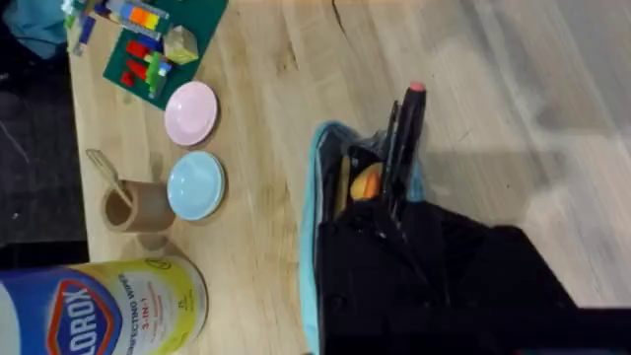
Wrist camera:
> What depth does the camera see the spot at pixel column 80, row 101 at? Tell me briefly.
53.9 centimetres from the camera.
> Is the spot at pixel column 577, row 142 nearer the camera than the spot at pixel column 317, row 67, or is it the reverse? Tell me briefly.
The spot at pixel column 577, row 142 is closest.
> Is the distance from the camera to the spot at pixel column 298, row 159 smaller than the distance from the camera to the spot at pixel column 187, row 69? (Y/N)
Y
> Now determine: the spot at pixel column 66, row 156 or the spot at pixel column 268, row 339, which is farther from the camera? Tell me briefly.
It would be the spot at pixel column 66, row 156.
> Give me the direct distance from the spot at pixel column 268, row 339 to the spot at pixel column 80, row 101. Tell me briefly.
That's roughly 44.9 centimetres.
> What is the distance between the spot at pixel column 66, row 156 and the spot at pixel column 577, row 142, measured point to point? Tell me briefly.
They're about 221.6 centimetres apart.
